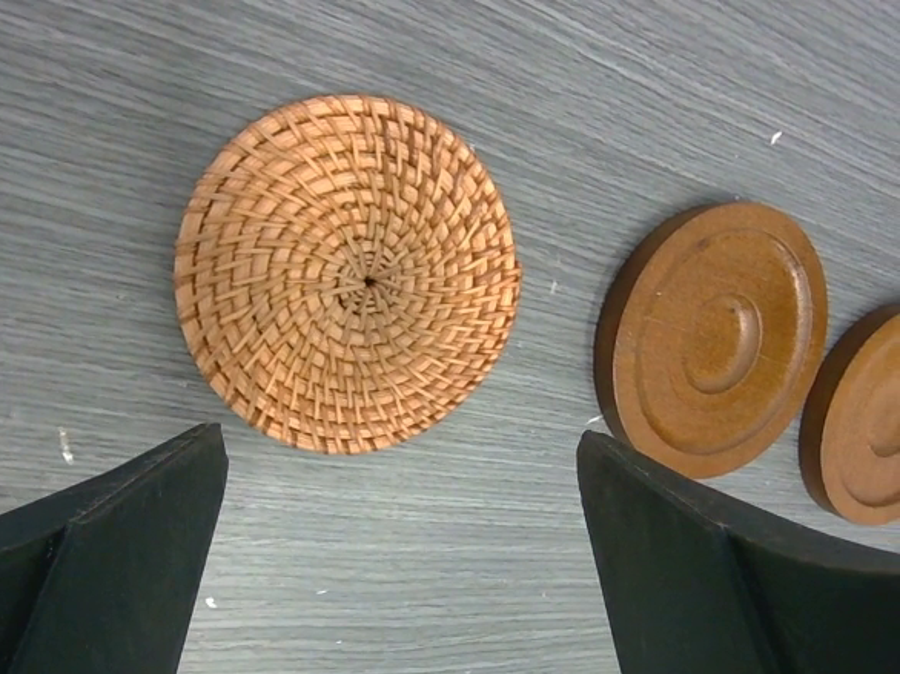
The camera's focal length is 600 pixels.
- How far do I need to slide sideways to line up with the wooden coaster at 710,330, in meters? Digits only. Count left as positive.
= -0.119
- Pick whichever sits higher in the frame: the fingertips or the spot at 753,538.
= the fingertips
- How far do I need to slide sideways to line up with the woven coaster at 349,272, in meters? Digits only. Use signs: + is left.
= 0.016
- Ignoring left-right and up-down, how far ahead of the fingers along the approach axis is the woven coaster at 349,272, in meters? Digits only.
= 0.054
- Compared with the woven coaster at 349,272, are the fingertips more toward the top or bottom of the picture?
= bottom
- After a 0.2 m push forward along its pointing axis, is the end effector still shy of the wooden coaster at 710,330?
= no
